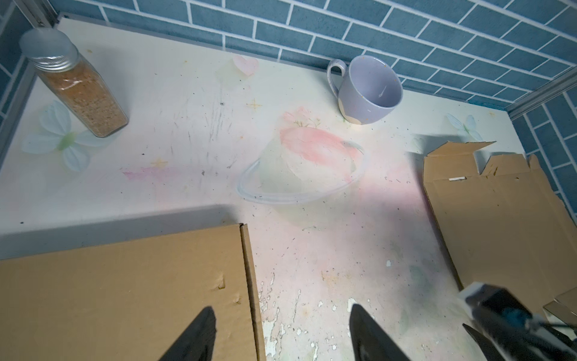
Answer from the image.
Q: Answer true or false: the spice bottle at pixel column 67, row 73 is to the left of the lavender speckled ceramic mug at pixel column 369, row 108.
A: True.
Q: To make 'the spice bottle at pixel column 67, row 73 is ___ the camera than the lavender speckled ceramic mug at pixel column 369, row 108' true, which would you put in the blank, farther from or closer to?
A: Closer to.
